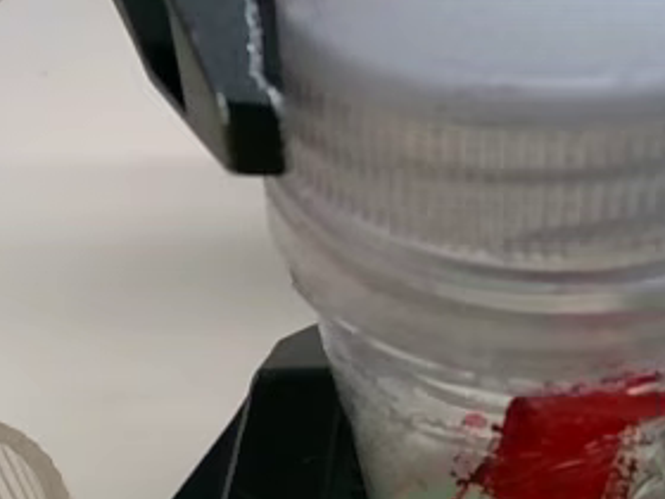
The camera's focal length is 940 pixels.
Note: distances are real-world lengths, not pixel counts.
point-to-point distance pixel x=357, y=393–pixel x=654, y=41: 0.028 m
Euclidean distance pixel x=388, y=226 to pixel x=509, y=390: 0.013 m
3D distance between pixel x=663, y=160 and pixel x=490, y=5: 0.013 m
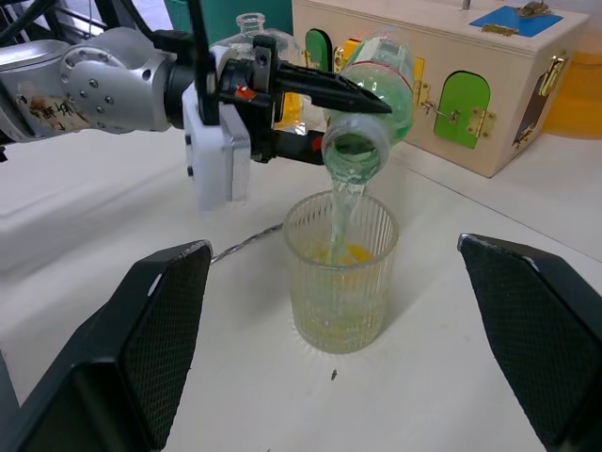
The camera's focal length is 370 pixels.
point-to-point distance pixel x=104, y=222–the juice bottle at pixel x=375, y=89: 0.294 m
Euclidean distance pixel x=449, y=112 to pixel x=432, y=53: 0.062 m
3D distance between pixel x=454, y=115 and pixel x=252, y=79: 0.245 m
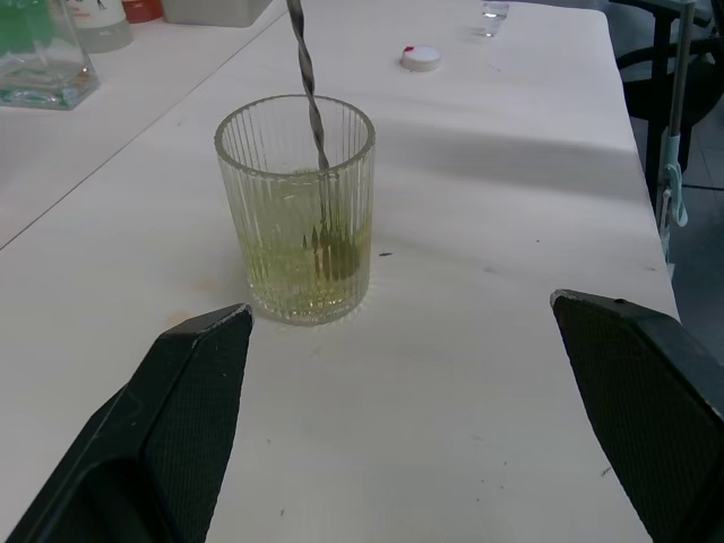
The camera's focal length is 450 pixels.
point-to-point distance the small white cap at pixel x=421, y=55–pixel x=191, y=502: 0.465 m
Euclidean distance pixel x=196, y=363 to the long spoon at pixel x=313, y=113: 0.168 m
3D distance between pixel x=437, y=236 and pixel x=479, y=413: 0.119 m
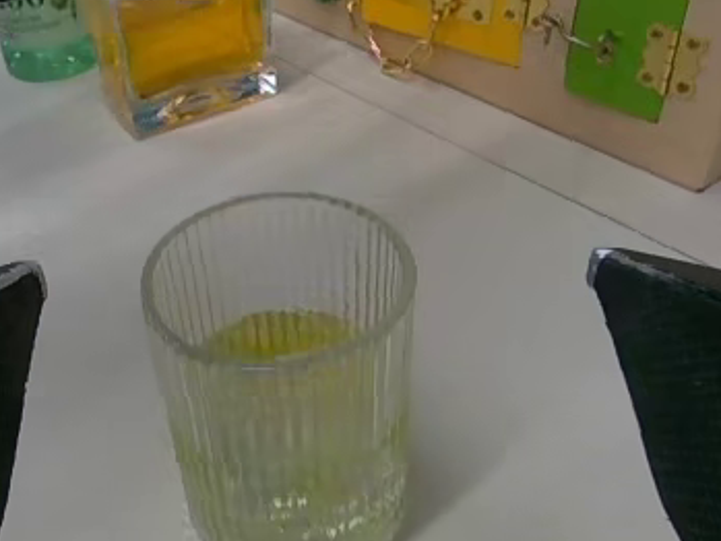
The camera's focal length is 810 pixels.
point-to-point distance pixel x=240, y=405–pixel x=422, y=157: 0.249 m
Euclidean distance pixel x=224, y=77 to pixel x=550, y=25: 0.174 m
3D distance between pixel x=46, y=7 and pixel x=662, y=275: 0.457 m
